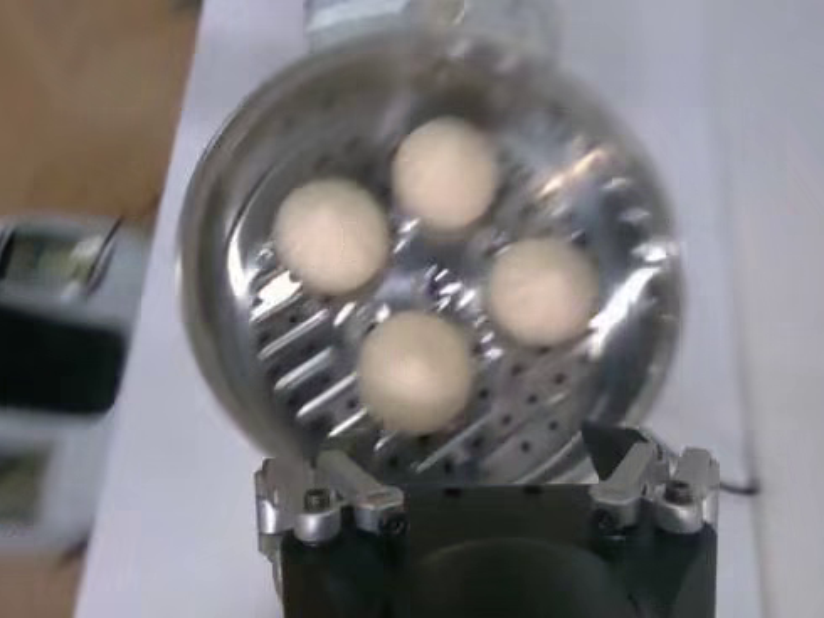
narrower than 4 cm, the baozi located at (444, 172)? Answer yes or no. No
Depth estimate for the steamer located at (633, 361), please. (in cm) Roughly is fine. Approximately 35 cm
